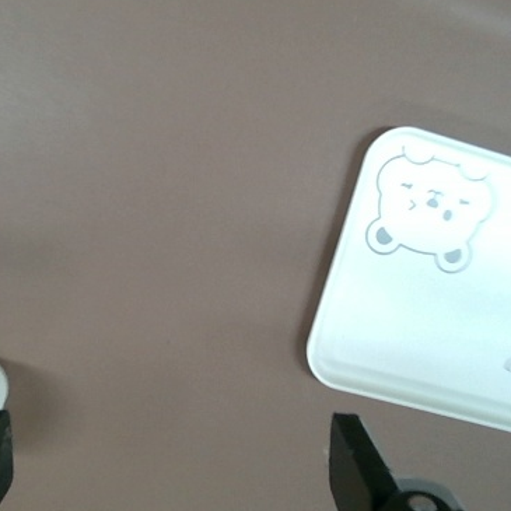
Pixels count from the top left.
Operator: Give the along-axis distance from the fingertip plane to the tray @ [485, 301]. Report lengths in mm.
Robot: 296 mm.
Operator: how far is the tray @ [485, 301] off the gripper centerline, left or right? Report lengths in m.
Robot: 0.249 m to the right.
